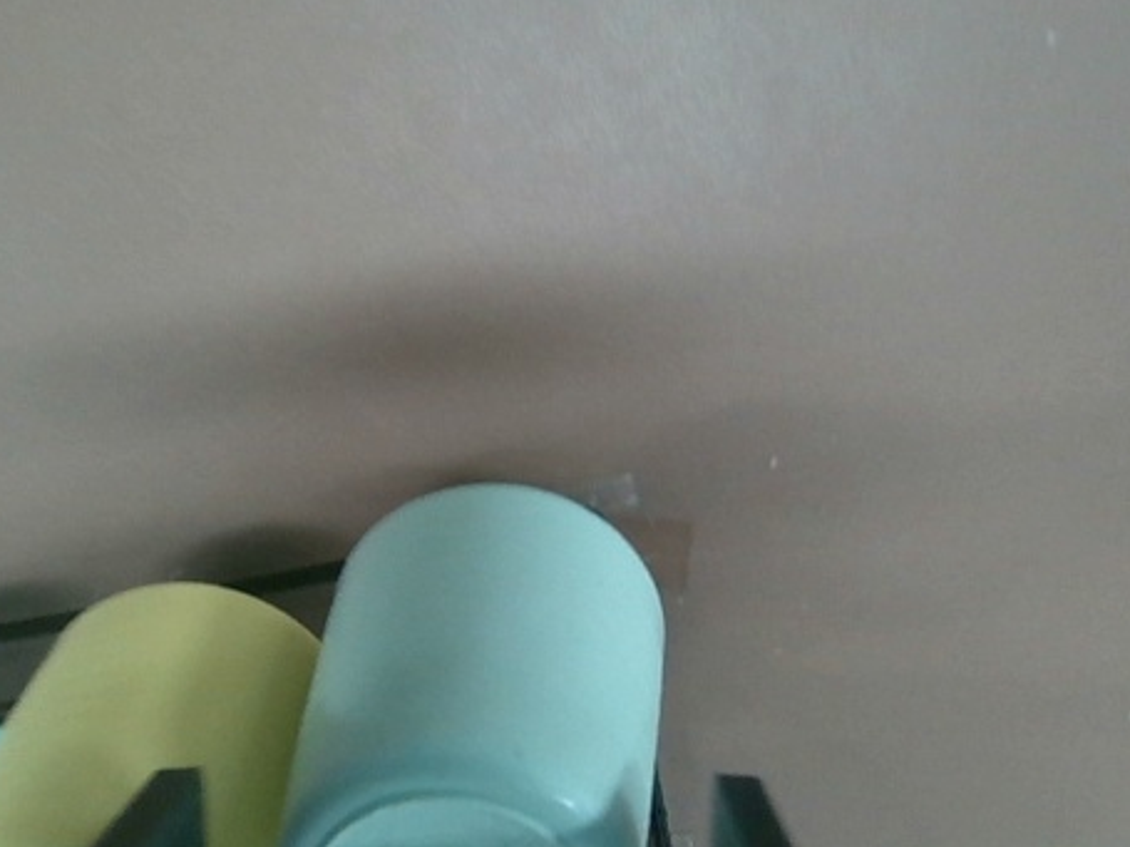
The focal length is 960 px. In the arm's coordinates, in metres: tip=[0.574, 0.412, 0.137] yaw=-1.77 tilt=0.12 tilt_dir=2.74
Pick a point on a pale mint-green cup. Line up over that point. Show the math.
Pale mint-green cup: pixel (478, 743)
Where the gripper would land: (467, 805)
Offset right in the picture ~ 0.003 m
Offset up in the picture ~ 0.015 m
Picture right, in the arm's axes = (cos(yaw), sin(yaw)) = (cos(-1.77), sin(-1.77)) = (-0.198, -0.980)
Picture up, in the arm's axes = (-sin(yaw), cos(yaw)) = (0.980, -0.198)
Move = offset right * picture right + offset up * picture up = 0.003 * (-0.198, -0.980) + 0.015 * (0.980, -0.198) = (0.014, -0.006) m
Goal = tip + move = (0.574, 0.412) + (0.014, -0.006) = (0.588, 0.406) m
Length of the move = sqrt(0.014**2 + (-0.006)**2) = 0.015 m
Already lined up (within 0.02 m)? 0.015 < 0.02, so yes
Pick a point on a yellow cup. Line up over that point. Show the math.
Yellow cup: pixel (172, 674)
Where the gripper would land: (467, 805)
Offset right in the picture ~ -0.058 m
Offset up in the picture ~ 0.012 m
Picture right, in the arm's axes = (cos(yaw), sin(yaw)) = (cos(-1.77), sin(-1.77)) = (-0.198, -0.980)
Picture up, in the arm's axes = (-sin(yaw), cos(yaw)) = (0.980, -0.198)
Move = offset right * picture right + offset up * picture up = -0.058 * (-0.198, -0.980) + 0.012 * (0.980, -0.198) = (0.023, 0.054) m
Goal = tip + move = (0.574, 0.412) + (0.023, 0.054) = (0.597, 0.466) m
Length of the move = sqrt(0.023**2 + 0.054**2) = 0.059 m
Already lined up (within 0.02 m)? 0.059 >= 0.02, so no
